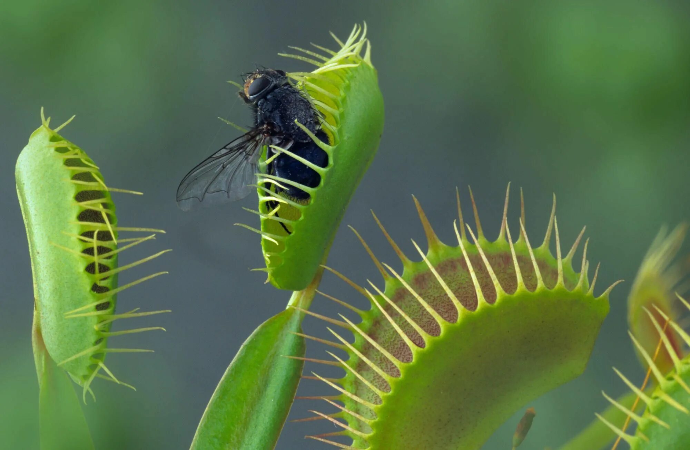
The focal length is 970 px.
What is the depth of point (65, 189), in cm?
6.9
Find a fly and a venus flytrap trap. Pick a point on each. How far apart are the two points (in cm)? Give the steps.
Fly: pixel (250, 146), depth ≈ 8.6 cm
Venus flytrap trap: pixel (345, 165), depth ≈ 7.2 cm
Offset across the image ≈ 0.9 cm
Depth offset = 8.6 - 7.2 = 1.4 cm
Distance = √(offset across the image² + depth offset²) = √(0.9² + 1.4²) = 1.7 cm
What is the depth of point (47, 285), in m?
0.07
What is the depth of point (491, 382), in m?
0.07
